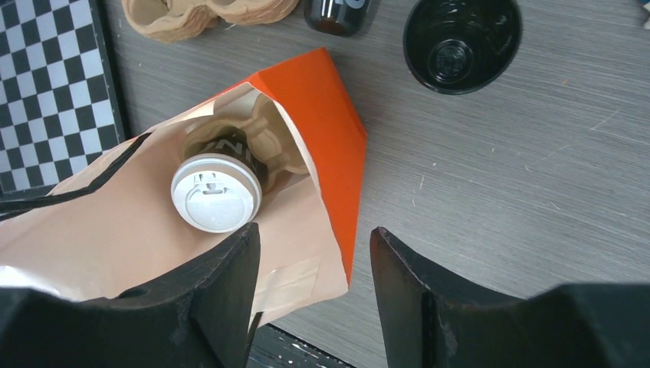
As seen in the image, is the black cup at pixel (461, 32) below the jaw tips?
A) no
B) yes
A)
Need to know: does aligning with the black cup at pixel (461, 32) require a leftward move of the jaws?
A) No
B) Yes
A)
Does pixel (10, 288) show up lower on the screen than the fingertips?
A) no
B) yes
B)
